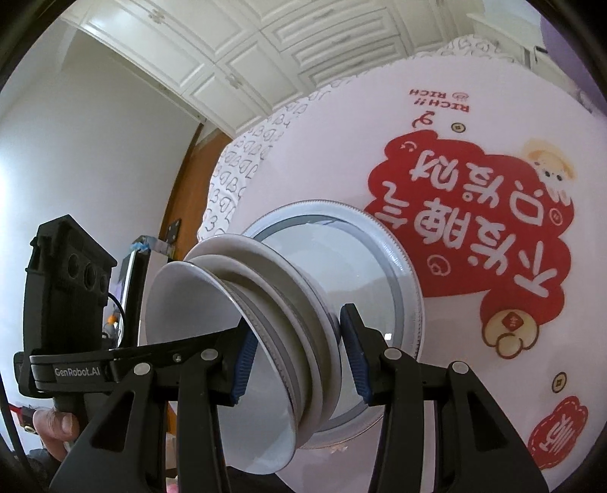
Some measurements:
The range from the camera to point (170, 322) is 138 mm.
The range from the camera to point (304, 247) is 196 mm.
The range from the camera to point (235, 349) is 80 mm.
